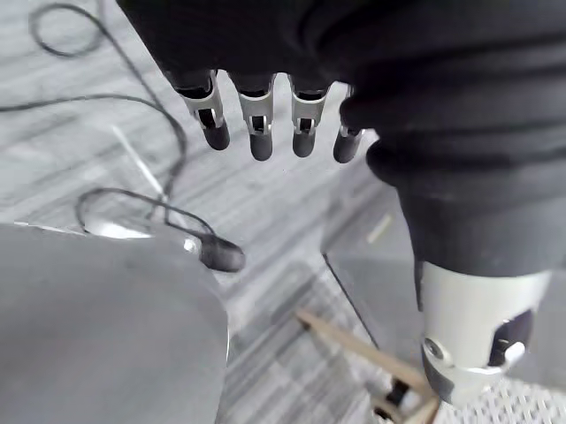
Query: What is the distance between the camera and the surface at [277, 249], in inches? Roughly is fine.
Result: Approximately 26 in.
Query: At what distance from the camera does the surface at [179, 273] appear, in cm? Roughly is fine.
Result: Approximately 18 cm.
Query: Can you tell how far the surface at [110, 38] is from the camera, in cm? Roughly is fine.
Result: Approximately 50 cm.
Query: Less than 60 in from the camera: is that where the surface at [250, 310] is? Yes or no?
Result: Yes.
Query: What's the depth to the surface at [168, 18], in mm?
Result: Approximately 70 mm.
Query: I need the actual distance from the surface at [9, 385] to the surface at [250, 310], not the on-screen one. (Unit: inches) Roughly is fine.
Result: Approximately 22 in.
